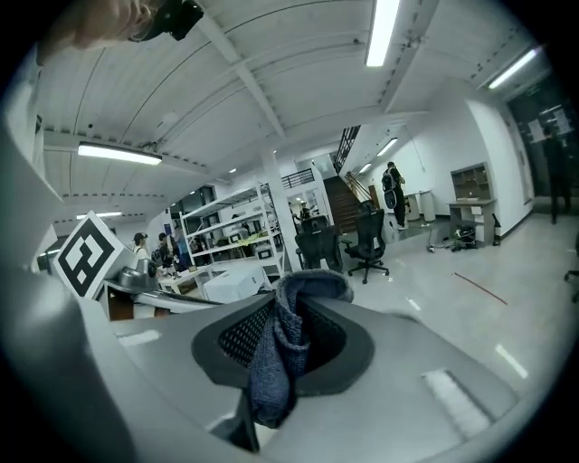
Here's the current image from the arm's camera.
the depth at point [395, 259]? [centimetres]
~200.8 cm.
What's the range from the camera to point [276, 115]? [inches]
~72.1 in.
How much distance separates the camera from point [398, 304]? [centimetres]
~112.4 cm.
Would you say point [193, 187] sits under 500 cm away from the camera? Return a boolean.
True
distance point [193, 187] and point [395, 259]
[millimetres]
~4852 mm.
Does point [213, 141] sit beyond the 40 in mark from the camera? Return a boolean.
True
